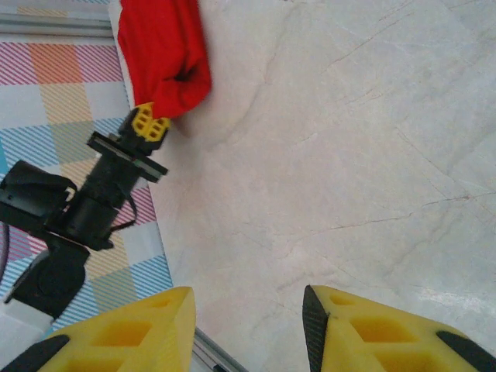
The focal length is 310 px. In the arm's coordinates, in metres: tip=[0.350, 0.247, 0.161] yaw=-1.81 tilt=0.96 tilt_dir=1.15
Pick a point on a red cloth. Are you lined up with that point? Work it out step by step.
Red cloth: at (160, 40)
Spot straight below the gripper: (460, 199)
Gap right in the picture: about -0.318 m
Gap up in the picture: about 0.120 m
Picture right, in the arm's axes = (cos(yaw), sin(yaw)) = (cos(-1.81), sin(-1.81)) = (-0.237, -0.972)
Picture up, in the arm's axes = (-sin(yaw), cos(yaw)) = (0.972, -0.237)
Move = gap right * picture right + gap up * picture up = -0.318 * (-0.237, -0.972) + 0.120 * (0.972, -0.237) = (0.192, 0.281) m
Goal = tip + move = (0.350, 0.247) + (0.192, 0.281) = (0.542, 0.528) m
Length of the move = sqrt(0.192^2 + 0.281^2) = 0.340 m
Lined up (within 0.02 m)? 0.340 >= 0.02, so no
